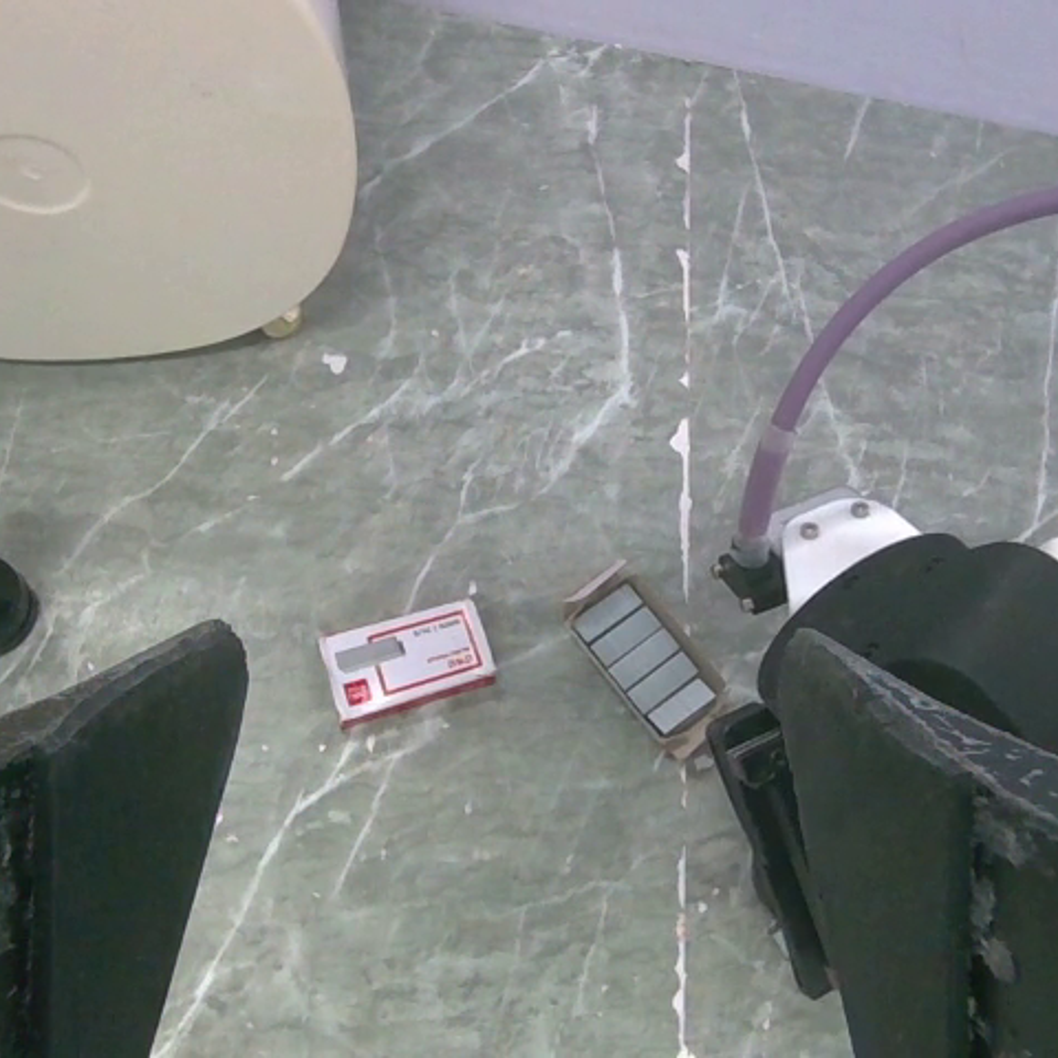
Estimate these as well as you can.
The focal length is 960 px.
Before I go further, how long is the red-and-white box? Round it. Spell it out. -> Seven centimetres
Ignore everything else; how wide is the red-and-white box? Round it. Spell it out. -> Four centimetres
